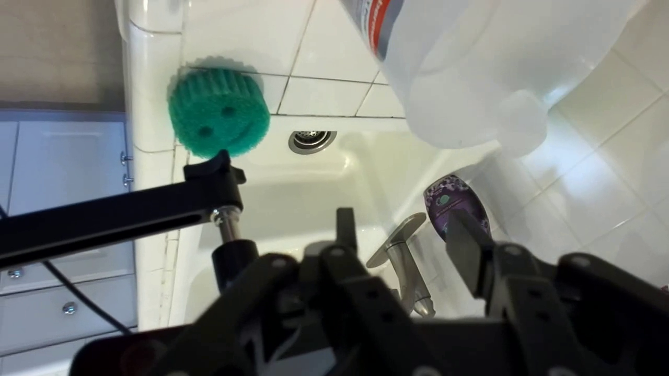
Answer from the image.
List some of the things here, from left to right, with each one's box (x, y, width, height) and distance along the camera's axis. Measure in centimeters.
- white cabinet: [0, 122, 134, 172], 127.2 cm
- white cabinet: [0, 122, 18, 89], 129.8 cm
- white cabinet: [0, 275, 137, 80], 94.6 cm
- green smiley sponge: [168, 68, 102, 90], 37.7 cm
- white sink: [169, 126, 328, 199], 90.7 cm
- metal sink drain: [289, 131, 48, 24], 85.7 cm
- metal faucet: [366, 213, 69, 105], 85.0 cm
- purple soap bottle: [423, 174, 68, 66], 74.7 cm

